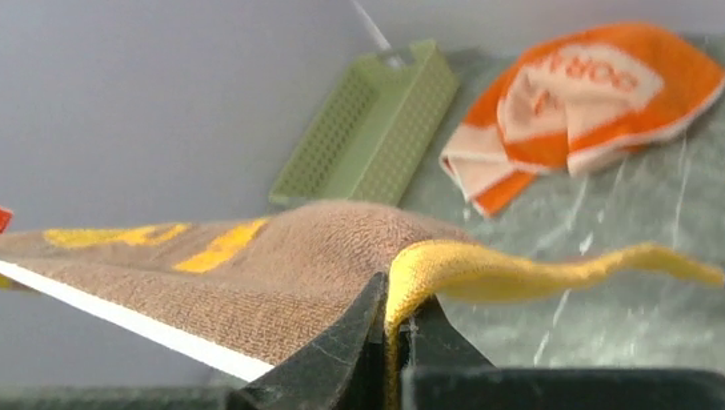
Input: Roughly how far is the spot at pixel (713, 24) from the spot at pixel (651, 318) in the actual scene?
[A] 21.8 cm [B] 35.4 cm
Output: [B]
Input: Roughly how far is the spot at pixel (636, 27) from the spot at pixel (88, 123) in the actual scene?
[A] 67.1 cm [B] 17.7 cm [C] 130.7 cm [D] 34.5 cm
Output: [A]
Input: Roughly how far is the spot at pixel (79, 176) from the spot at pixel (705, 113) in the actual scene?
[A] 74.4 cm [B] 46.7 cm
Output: [A]
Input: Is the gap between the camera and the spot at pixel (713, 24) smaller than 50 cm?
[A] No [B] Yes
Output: [A]
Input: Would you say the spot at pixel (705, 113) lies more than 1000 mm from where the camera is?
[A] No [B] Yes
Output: [A]
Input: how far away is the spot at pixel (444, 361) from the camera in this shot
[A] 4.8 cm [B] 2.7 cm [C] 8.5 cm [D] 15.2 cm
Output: [C]
